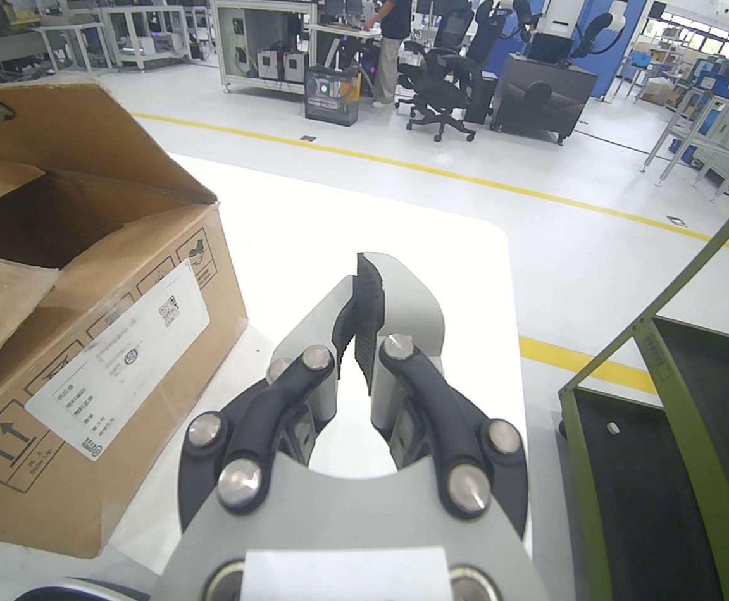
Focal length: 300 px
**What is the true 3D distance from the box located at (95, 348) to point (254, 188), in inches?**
19.4 inches

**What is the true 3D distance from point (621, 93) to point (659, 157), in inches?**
145.1 inches

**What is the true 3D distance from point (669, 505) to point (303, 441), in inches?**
45.0 inches

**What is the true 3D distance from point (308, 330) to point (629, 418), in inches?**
47.6 inches

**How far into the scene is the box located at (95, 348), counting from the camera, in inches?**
7.0 inches

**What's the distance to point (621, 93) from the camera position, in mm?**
5498 millimetres

